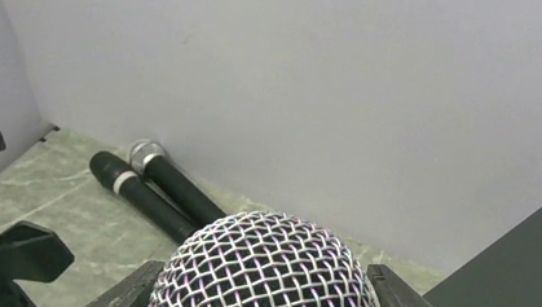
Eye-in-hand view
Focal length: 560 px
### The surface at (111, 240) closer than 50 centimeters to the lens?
no

